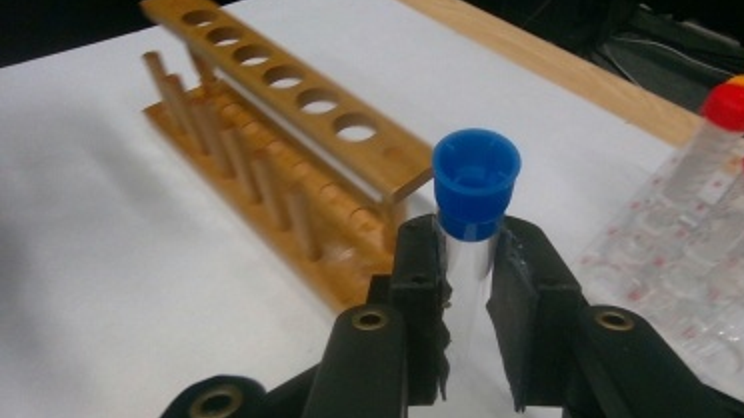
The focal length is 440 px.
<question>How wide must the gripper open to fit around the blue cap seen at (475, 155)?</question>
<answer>0.012m</answer>
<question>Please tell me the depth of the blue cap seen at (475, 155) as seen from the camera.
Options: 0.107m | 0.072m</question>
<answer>0.072m</answer>
